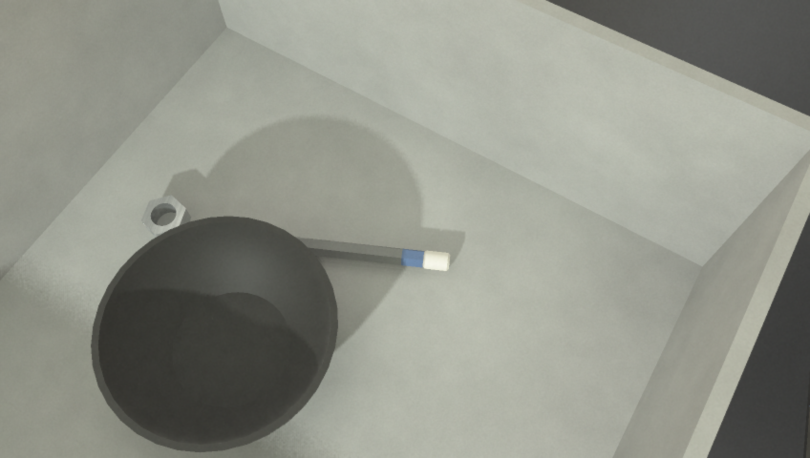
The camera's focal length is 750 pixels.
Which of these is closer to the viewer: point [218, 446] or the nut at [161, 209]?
Point [218, 446].
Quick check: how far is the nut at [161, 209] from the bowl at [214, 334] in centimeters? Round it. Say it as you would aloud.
Seven centimetres.
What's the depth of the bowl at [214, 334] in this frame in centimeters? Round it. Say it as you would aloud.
Thirty-five centimetres.
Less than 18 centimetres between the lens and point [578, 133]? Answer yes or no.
No.
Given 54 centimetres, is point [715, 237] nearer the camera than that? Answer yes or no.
Yes.
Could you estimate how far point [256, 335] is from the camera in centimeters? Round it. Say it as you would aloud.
Thirty-five centimetres.
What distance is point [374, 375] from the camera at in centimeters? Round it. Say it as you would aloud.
Thirty-four centimetres.
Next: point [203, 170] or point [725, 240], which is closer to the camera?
Point [725, 240].
